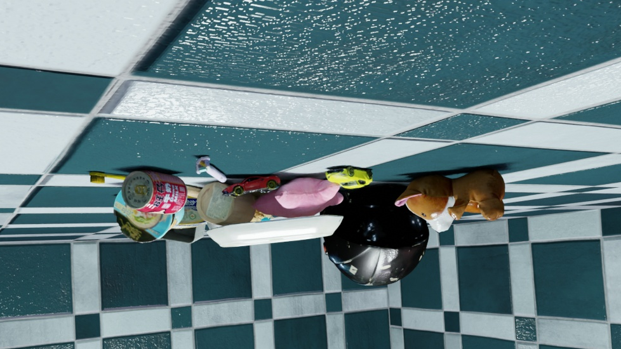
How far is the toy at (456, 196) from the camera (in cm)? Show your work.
Endpoints: (394, 203), (505, 191)
Actual size ≈ 21.5 cm
Size in the image = √((505 − 394)² + (203 − 191)²) = 112 px
Focal length ≈ 580 px
Depth = focal length × actual size / size in the image = 580 × 21.5 / 112 = 111.3 cm
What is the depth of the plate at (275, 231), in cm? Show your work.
Endpoints: (208, 236), (341, 222)
Actual size ≈ 26.0 cm
Size in the image = √((341 − 208)² + (236 − 222)²) = 134 px
Depth = focal length × actual size / size in the image = 580 × 26.0 / 134 = 112.5 cm
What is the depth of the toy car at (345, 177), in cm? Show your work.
Endpoints: (325, 177), (372, 177)
Actual size ≈ 8.3 cm
Size in the image = 372 − 325 = 47 px
Depth = focal length × actual size / size in the image = 580 × 8.3 / 47 = 102.4 cm
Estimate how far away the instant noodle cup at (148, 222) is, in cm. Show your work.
Endpoints: (114, 200), (182, 218)
Actual size ≈ 13.0 cm
Size in the image = √((182 − 114)² + (218 − 200)²) = 70 px
Depth = focal length × actual size / size in the image = 580 × 13.0 / 70 = 107.7 cm
